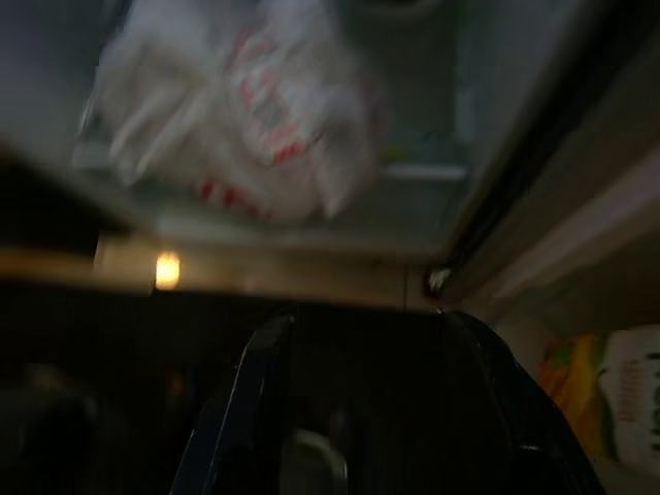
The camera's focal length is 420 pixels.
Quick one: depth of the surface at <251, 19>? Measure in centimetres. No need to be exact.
It's 32 centimetres away.
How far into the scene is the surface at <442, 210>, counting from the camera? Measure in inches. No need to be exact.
Somewhere near 21 inches.
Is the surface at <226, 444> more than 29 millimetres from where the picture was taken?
yes
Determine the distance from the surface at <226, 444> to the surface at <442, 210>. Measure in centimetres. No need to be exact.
About 50 centimetres apart.
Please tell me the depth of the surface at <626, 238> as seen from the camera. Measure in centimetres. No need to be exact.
It's roughly 19 centimetres from the lens.
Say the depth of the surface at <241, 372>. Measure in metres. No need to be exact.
About 0.08 metres from the camera.
